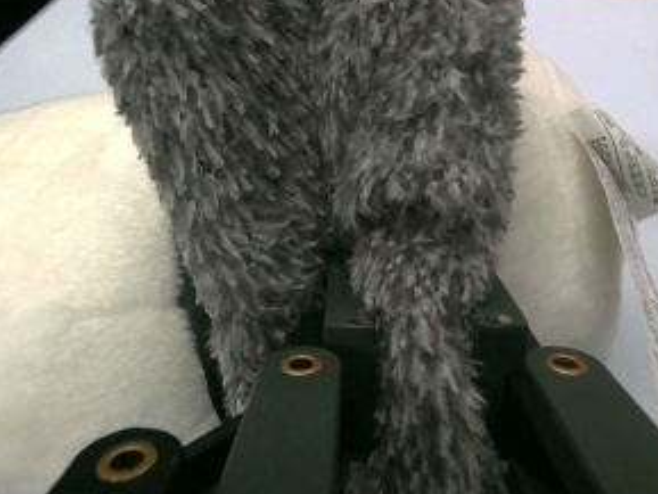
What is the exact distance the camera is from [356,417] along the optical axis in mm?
77

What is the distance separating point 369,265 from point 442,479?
0.115 ft

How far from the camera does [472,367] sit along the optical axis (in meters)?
0.075

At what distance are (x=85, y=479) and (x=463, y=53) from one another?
0.079 meters

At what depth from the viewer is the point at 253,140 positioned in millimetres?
88

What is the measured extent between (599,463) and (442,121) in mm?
53

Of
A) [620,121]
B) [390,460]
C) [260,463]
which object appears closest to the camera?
[260,463]

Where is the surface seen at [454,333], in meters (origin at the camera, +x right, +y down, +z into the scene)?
(0.020, 0.014, 0.076)

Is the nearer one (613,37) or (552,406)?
(552,406)

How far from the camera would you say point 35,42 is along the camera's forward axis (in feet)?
1.645

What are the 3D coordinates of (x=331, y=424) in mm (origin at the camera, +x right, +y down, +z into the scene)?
(0, 22, 60)

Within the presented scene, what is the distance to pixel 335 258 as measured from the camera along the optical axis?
3.77 inches

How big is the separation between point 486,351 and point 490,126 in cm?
3.7

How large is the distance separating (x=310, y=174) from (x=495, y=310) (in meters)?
0.041

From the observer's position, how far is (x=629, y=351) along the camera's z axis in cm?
18.2

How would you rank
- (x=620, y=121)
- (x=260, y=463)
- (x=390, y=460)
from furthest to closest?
(x=620, y=121) > (x=390, y=460) > (x=260, y=463)

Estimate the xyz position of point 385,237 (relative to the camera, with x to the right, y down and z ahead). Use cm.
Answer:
(1.0, -0.2, 8.4)

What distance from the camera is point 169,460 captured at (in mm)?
58

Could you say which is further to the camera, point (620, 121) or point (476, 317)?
point (620, 121)

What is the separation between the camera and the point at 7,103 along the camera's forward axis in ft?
1.471

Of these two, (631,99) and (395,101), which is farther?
(631,99)

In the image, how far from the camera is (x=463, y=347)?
76mm
